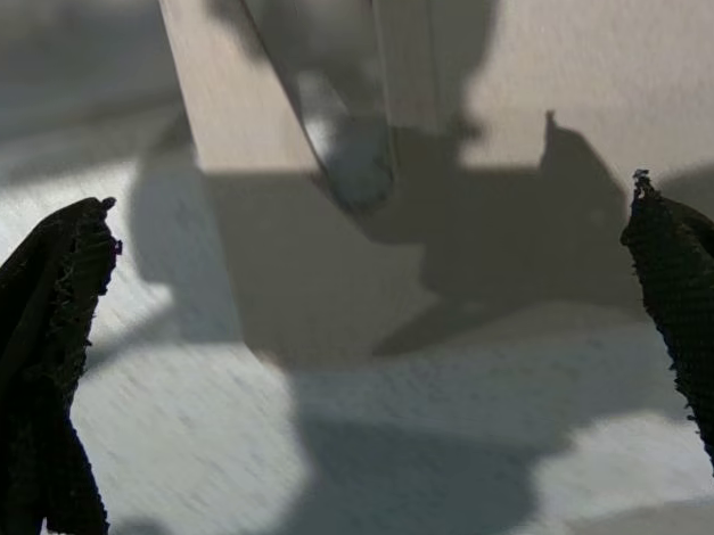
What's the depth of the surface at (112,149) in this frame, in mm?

183 mm

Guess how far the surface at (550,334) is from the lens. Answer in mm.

218 mm

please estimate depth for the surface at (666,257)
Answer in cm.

12 cm

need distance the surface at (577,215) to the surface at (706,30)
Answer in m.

0.05 m

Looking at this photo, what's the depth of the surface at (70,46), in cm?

17 cm

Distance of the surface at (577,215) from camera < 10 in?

yep

